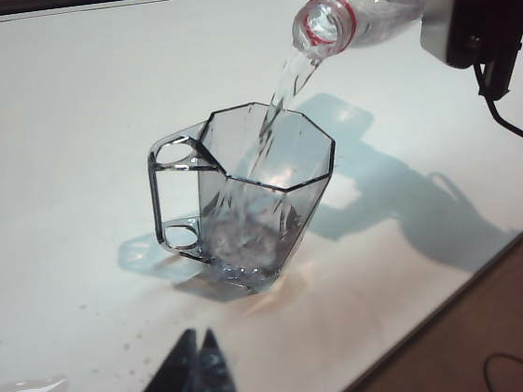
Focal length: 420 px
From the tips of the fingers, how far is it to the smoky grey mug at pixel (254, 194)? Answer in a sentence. The straight-line distance between the gripper tips and the smoky grey mug at pixel (254, 194) is 5.1 inches.
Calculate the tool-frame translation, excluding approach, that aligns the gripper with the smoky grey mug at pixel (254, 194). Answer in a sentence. The alignment correction needed for the smoky grey mug at pixel (254, 194) in the gripper frame is 0.6 inches to the right and 1.4 inches down.
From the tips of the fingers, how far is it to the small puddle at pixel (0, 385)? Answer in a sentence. The straight-line distance between the gripper tips and the small puddle at pixel (0, 385) is 7.4 inches.
